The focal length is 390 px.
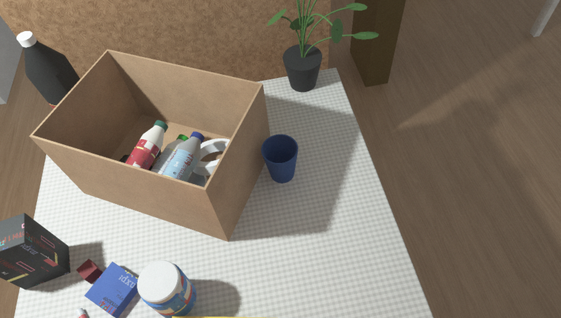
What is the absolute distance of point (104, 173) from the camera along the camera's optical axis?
769mm

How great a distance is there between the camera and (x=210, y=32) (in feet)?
3.565

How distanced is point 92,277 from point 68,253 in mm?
95

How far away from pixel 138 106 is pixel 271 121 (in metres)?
0.352

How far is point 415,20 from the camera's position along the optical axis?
7.837 feet

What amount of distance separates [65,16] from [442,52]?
1.928 meters

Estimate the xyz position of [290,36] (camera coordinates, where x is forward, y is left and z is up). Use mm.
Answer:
(1145, -28, 358)

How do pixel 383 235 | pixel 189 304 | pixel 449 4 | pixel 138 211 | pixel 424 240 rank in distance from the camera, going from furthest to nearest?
pixel 449 4
pixel 424 240
pixel 138 211
pixel 383 235
pixel 189 304

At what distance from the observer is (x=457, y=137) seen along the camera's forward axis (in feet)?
6.158

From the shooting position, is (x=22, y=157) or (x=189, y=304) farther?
(x=22, y=157)

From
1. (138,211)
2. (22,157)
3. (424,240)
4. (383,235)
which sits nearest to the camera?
(383,235)

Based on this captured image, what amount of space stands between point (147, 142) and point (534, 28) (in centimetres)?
230.5

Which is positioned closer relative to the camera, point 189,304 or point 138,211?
point 189,304

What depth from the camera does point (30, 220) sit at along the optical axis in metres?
0.734

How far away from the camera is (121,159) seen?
38.09 inches

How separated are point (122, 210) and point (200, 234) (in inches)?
7.85

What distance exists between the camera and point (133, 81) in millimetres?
944

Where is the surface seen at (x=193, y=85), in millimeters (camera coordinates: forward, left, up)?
(872, 193, 163)

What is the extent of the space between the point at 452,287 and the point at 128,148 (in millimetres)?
1257

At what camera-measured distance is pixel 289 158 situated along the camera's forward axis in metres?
0.913

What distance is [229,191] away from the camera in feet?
2.520

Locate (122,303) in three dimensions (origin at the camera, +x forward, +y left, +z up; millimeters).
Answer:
(756, 304, -279)
